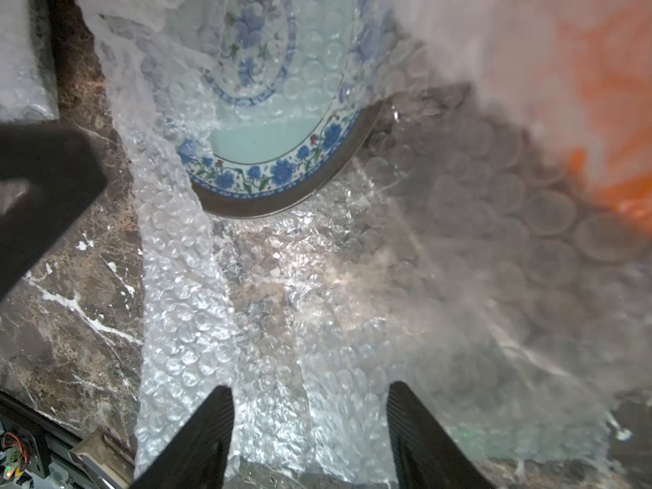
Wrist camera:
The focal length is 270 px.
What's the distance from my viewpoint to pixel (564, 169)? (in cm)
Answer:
Approx. 10.6 cm.
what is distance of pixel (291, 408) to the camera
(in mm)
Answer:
Approx. 176 mm.
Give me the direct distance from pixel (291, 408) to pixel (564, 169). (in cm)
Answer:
Approx. 18.0 cm.
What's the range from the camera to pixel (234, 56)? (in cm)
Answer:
Approx. 13.2 cm.
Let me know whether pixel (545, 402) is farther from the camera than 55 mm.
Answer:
Yes.
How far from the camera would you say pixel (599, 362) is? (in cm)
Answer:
Approx. 11.7 cm.
